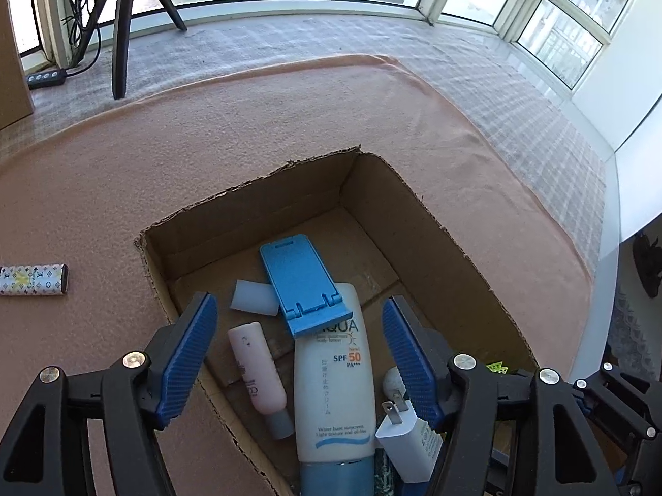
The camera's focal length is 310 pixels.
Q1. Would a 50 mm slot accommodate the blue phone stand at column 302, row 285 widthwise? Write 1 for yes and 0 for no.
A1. 1

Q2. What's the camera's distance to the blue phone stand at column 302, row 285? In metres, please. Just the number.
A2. 0.190

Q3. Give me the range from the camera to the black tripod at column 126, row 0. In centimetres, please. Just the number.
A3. 23.9

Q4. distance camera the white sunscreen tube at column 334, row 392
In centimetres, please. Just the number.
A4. 15.1

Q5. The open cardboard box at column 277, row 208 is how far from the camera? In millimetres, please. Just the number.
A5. 215

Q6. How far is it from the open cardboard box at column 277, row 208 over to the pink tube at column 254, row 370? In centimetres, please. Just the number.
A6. 10.8

